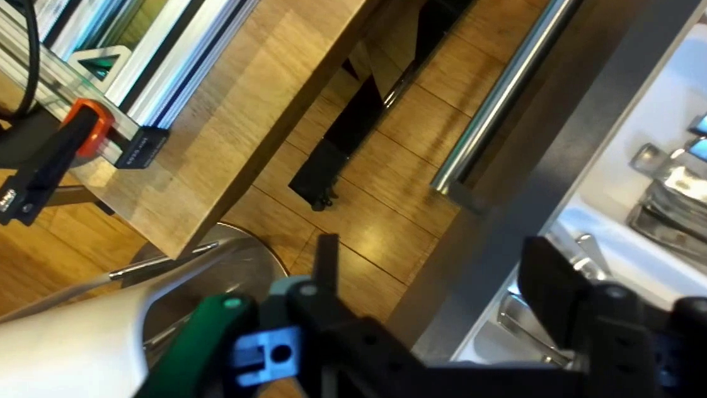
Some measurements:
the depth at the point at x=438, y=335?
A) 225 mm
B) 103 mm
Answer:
A) 225 mm
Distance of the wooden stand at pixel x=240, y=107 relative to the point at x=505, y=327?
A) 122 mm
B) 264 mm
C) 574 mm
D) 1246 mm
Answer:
B) 264 mm
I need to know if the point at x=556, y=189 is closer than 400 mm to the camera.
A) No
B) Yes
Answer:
B) Yes
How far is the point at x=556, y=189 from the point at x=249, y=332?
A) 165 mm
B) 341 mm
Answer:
A) 165 mm
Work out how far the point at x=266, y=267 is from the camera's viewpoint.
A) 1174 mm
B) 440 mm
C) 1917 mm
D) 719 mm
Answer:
A) 1174 mm
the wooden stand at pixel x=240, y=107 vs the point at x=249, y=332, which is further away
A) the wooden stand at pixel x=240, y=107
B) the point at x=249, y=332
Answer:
A) the wooden stand at pixel x=240, y=107
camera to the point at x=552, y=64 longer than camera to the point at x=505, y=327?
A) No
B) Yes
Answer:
A) No
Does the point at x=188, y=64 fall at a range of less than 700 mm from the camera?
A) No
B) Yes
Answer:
B) Yes
